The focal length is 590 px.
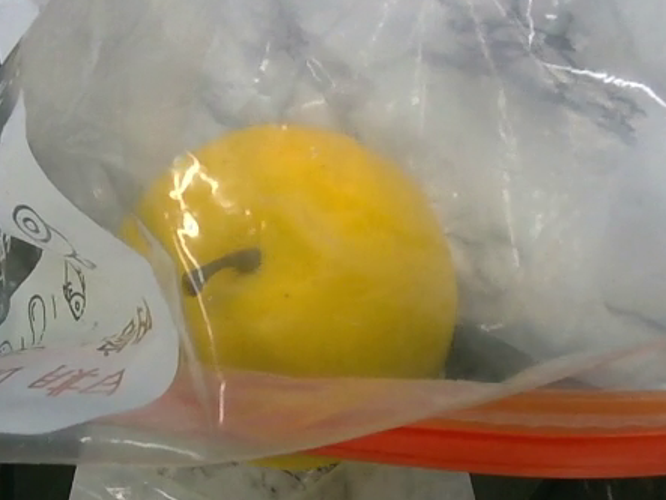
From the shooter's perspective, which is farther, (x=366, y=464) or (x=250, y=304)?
(x=366, y=464)

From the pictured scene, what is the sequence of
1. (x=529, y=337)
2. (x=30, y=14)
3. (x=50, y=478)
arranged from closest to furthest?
1. (x=50, y=478)
2. (x=529, y=337)
3. (x=30, y=14)

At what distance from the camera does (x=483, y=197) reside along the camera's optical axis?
0.580ft

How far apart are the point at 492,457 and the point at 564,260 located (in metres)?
0.087

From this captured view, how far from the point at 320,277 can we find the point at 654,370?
0.087 metres

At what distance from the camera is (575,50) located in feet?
0.592

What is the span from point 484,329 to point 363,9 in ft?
0.387

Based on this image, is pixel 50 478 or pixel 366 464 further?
pixel 366 464

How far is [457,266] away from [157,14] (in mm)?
160

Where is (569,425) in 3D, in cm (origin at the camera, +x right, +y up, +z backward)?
(3.4, -2.6, -8.8)

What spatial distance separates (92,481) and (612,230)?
0.582ft

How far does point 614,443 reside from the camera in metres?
0.078

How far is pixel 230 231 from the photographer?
0.146 m

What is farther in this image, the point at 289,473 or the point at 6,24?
the point at 6,24

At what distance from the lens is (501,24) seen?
19.0 cm

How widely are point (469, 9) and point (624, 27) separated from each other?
0.046 meters

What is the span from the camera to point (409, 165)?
186mm

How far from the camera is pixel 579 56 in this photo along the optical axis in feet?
0.589

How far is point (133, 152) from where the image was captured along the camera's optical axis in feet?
0.722

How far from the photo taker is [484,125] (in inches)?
7.19

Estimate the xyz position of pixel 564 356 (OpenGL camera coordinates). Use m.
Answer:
(0.060, -0.028, -0.157)

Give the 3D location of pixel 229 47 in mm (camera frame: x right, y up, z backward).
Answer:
(-39, 76, -222)

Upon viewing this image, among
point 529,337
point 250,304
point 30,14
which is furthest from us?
point 30,14
